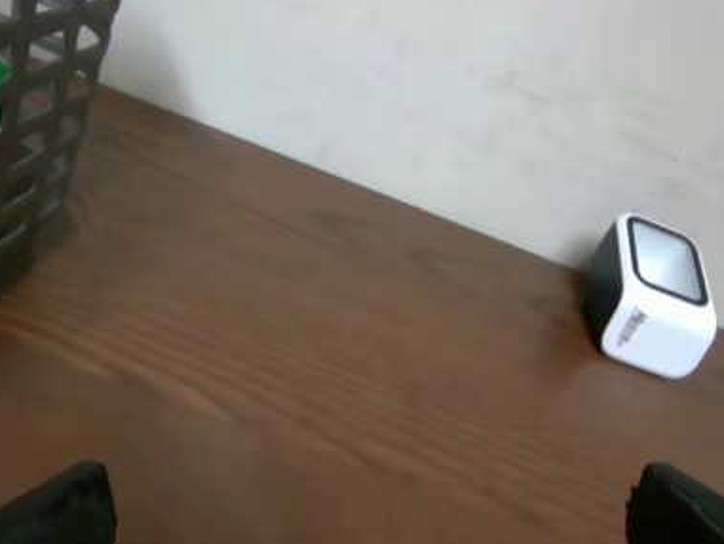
> Out of pixel column 71, row 151 and pixel column 588, row 136, which is closer in?
Of the two, pixel column 71, row 151 and pixel column 588, row 136, the one nearest the camera is pixel column 71, row 151.
> Say how far pixel column 588, row 136 is from pixel column 559, row 231. Report lengths in millimeters.
The direct distance between pixel column 588, row 136 and pixel column 559, row 231 works out to 100 millimetres.
> What's the camera's distance to pixel column 498, row 347, in millimeters?
The camera is separated from pixel column 498, row 347 by 459 millimetres.
> Depth of pixel column 122, row 404 from the viewer, in millimeters?
Looking through the camera, pixel column 122, row 404 is about 296 millimetres away.
> Out of pixel column 559, row 231 and pixel column 228, row 417, which one is the farther away?
Between pixel column 559, row 231 and pixel column 228, row 417, the one lying at greater depth is pixel column 559, row 231.
